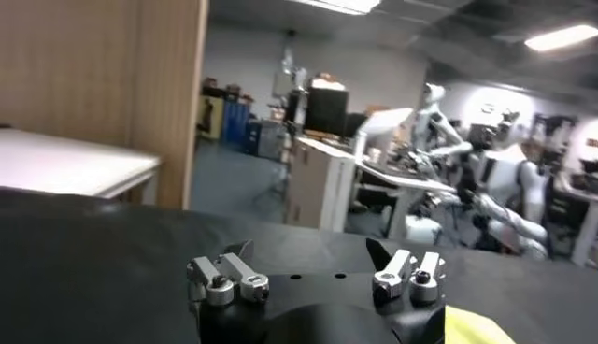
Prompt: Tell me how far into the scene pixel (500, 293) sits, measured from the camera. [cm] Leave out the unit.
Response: 53.9

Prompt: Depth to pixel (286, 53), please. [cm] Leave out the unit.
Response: 554.3

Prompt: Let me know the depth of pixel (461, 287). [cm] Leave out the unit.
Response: 52.8

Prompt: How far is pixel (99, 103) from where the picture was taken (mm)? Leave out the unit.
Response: 1322

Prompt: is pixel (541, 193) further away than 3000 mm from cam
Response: no

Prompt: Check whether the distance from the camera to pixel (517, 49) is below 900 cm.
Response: yes

